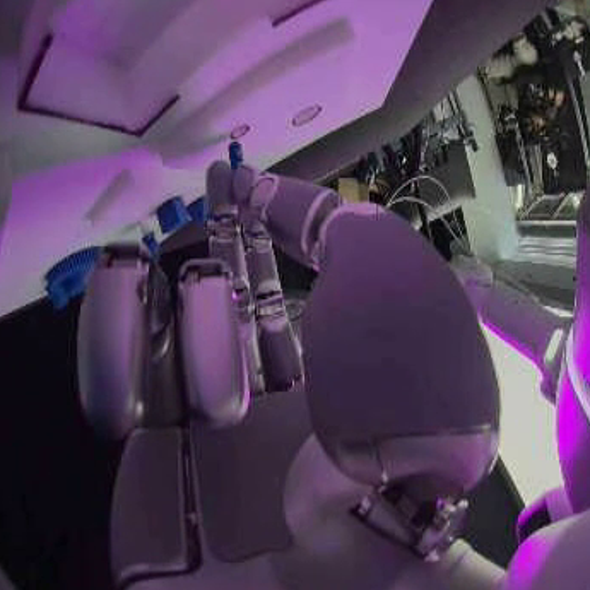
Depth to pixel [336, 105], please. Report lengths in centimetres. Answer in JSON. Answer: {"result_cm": 15.0}
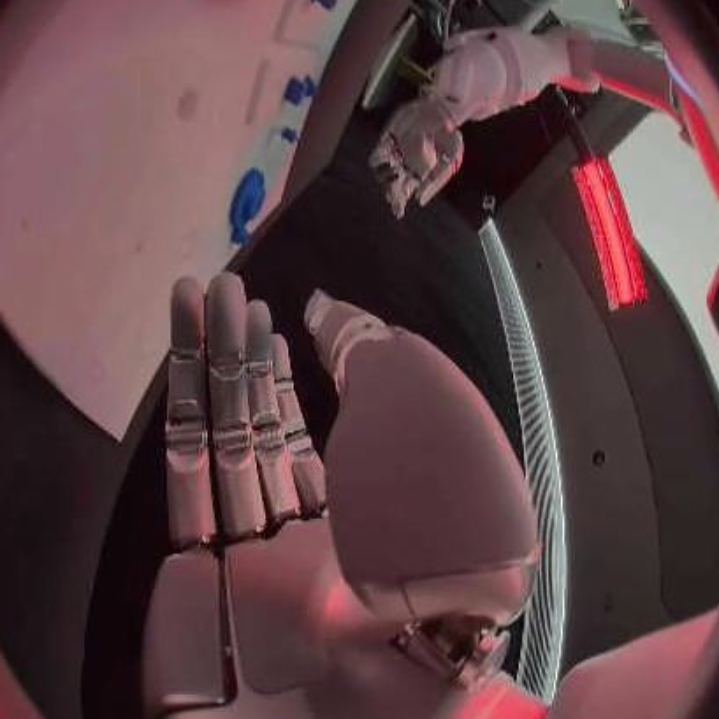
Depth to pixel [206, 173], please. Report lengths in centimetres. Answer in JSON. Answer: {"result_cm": 14.7}
